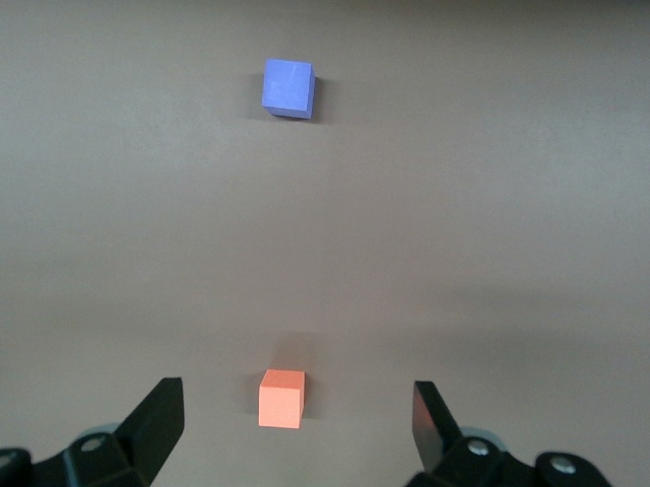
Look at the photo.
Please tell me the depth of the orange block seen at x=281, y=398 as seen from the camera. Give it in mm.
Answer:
About 573mm.
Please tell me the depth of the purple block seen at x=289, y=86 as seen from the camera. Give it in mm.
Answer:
About 508mm.
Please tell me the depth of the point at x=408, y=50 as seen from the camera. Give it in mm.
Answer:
About 547mm.
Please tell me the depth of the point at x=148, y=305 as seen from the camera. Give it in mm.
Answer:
About 620mm.
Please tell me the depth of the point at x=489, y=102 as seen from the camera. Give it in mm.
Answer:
About 552mm.
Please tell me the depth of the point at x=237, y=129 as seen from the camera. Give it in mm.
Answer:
About 573mm.
